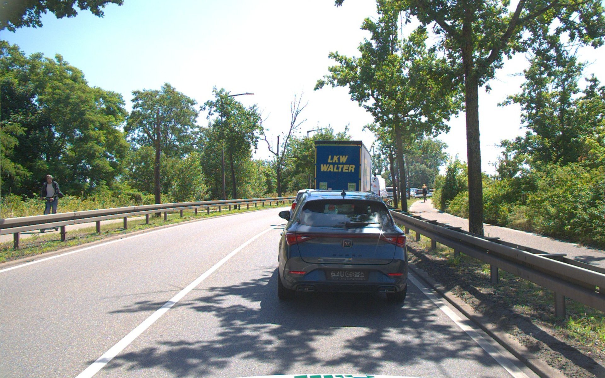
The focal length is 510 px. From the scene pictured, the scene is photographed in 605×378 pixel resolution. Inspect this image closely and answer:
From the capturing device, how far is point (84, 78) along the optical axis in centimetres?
3915

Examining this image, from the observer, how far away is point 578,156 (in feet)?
61.1

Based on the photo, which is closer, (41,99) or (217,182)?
(41,99)

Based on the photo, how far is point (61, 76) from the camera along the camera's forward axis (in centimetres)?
3853

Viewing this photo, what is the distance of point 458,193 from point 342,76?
1139 cm

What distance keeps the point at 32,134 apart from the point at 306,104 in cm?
2260

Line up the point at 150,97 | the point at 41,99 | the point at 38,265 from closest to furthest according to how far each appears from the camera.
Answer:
1. the point at 38,265
2. the point at 41,99
3. the point at 150,97

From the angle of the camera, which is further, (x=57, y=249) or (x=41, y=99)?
(x=41, y=99)

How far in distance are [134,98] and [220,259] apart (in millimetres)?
54320

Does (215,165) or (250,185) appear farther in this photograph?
(250,185)

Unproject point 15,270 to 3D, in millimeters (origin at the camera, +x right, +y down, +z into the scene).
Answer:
(-5202, 1430, 9068)

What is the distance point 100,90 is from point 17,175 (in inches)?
396

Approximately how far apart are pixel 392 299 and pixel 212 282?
3317 mm

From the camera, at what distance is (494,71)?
32.8 feet

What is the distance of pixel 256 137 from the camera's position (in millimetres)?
36385

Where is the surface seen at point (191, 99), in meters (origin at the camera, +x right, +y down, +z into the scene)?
(-13.48, -9.61, 59.20)

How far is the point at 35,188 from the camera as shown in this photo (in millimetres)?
37645

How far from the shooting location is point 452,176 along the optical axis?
99.1 ft

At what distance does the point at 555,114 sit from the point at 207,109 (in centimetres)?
2191

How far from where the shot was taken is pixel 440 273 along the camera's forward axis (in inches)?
329

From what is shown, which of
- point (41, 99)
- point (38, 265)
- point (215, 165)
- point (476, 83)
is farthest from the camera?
point (215, 165)

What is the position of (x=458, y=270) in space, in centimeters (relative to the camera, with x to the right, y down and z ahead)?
(251, 134, 847)

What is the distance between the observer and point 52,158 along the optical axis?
120 feet
